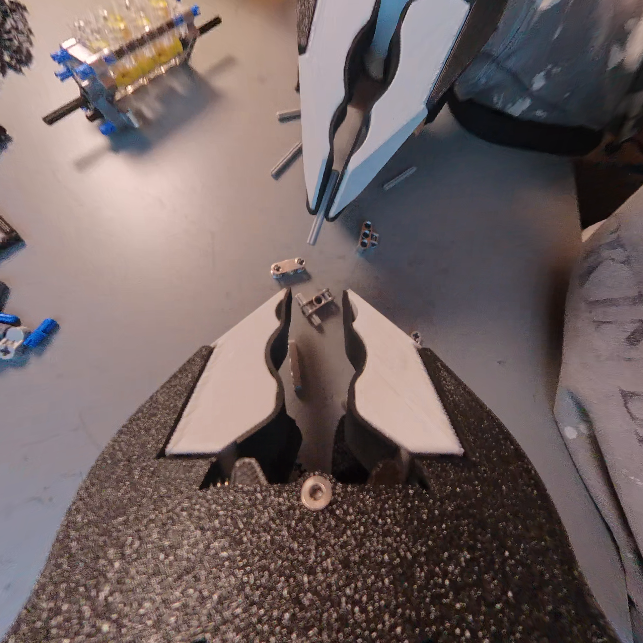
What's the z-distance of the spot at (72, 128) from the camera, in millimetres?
Around 175 mm
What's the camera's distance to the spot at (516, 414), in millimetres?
Around 188 mm
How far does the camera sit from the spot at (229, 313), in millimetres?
Around 165 mm
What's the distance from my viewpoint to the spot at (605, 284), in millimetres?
Around 180 mm
